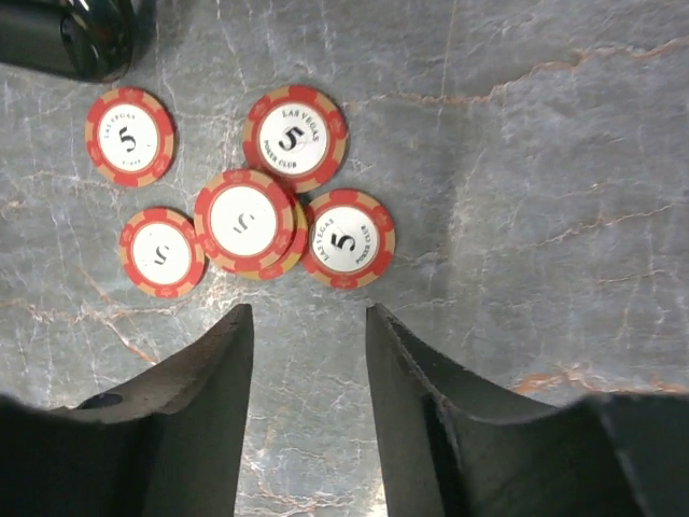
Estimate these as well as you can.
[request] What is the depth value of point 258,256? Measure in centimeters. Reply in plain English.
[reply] In camera coordinates, point 258,256 has a depth of 18 cm.
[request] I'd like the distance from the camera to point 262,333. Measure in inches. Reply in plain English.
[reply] From the lens, point 262,333 is about 8 in away.
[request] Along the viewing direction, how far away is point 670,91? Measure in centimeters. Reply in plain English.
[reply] Point 670,91 appears at a camera distance of 16 cm.
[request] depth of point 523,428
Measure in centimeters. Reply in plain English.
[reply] Point 523,428 lies at roughly 4 cm from the camera.
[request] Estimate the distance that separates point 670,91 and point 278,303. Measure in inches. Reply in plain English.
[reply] The vector from point 670,91 to point 278,303 has a length of 6 in.
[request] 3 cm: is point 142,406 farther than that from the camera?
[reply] Yes
